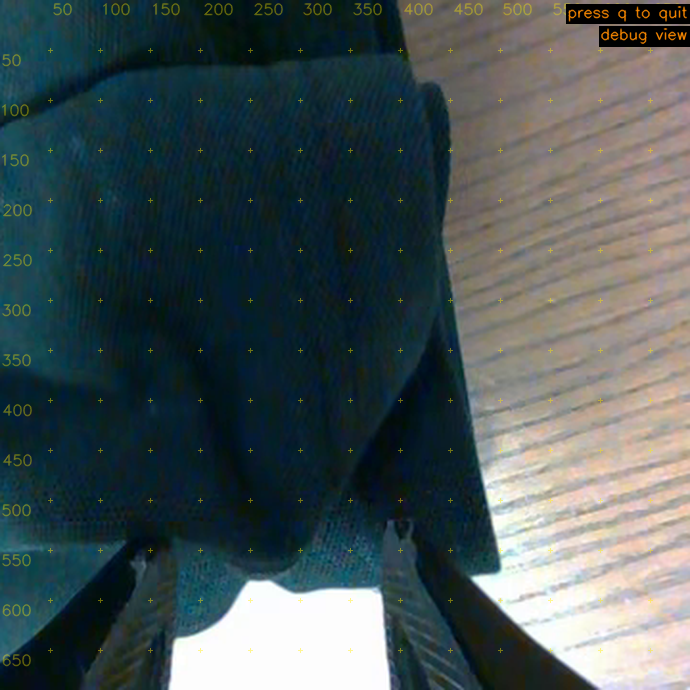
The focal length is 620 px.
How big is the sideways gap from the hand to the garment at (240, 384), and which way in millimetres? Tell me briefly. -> Roughly 5 millimeters to the left.
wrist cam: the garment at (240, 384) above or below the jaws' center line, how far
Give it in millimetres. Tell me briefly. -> Looks like 24 millimeters up.
